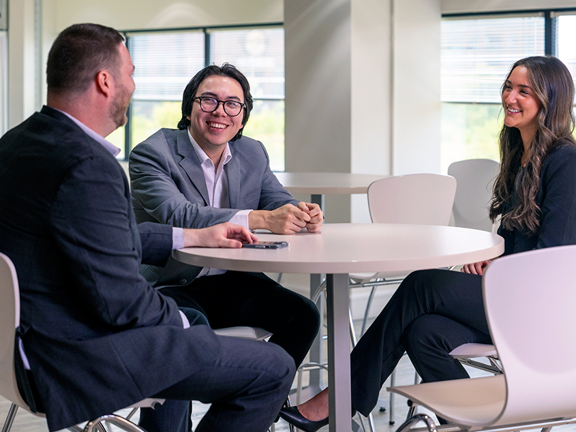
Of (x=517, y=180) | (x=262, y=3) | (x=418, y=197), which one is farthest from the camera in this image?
(x=262, y=3)

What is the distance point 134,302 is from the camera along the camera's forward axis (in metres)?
1.58

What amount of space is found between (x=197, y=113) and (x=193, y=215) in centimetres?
41

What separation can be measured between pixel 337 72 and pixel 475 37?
1000 mm

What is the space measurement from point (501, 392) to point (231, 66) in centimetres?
143

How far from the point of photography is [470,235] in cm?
219

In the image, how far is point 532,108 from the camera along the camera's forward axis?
248cm

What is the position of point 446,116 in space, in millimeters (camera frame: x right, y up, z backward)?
(1115, 701, -5350)

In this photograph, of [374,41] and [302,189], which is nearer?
[302,189]

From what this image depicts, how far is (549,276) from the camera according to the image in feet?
4.81

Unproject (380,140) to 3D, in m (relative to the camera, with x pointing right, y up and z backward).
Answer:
(0.61, 0.50, -5.03)

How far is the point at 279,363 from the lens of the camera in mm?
1720

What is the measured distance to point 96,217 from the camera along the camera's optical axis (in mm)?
1508

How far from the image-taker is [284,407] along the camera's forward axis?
88.8 inches

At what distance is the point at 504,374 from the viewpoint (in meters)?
1.49

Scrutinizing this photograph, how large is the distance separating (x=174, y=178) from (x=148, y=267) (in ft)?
0.98

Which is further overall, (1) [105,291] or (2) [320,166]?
(2) [320,166]

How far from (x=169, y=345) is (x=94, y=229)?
0.29m

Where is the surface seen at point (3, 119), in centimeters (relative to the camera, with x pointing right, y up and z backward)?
(-287, 97, -763)

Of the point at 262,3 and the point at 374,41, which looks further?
the point at 262,3

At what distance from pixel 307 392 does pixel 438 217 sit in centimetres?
96

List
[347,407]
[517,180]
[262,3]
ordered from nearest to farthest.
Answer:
[347,407]
[517,180]
[262,3]

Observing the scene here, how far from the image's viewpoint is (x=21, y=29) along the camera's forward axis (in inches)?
300
